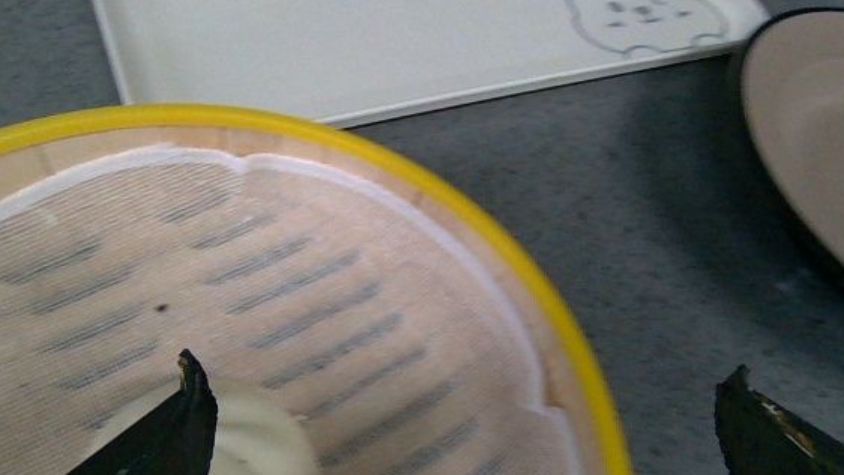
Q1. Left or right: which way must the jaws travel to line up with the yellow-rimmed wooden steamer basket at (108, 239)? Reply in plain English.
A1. To reach the yellow-rimmed wooden steamer basket, the hand has to go left.

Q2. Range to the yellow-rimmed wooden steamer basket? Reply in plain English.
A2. From the lens, the yellow-rimmed wooden steamer basket is about 190mm away.

